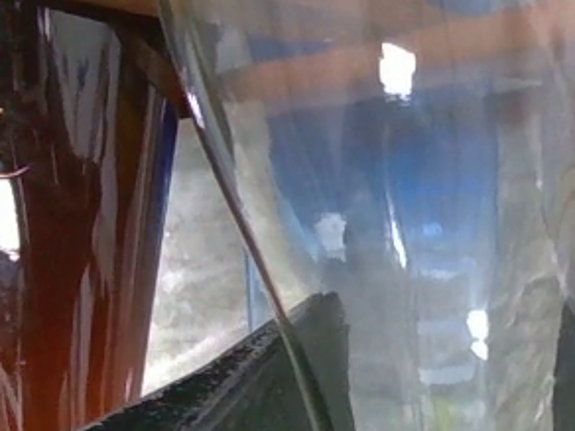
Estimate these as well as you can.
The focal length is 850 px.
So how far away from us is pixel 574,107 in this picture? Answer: Roughly 4.2 inches from the viewpoint.
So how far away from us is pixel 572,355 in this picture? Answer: Roughly 4.5 inches from the viewpoint.
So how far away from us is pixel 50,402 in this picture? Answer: Roughly 7.4 inches from the viewpoint.
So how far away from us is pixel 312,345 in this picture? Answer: Roughly 4.8 inches from the viewpoint.
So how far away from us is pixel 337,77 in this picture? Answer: Roughly 4.3 inches from the viewpoint.
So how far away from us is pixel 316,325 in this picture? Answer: Roughly 4.7 inches from the viewpoint.
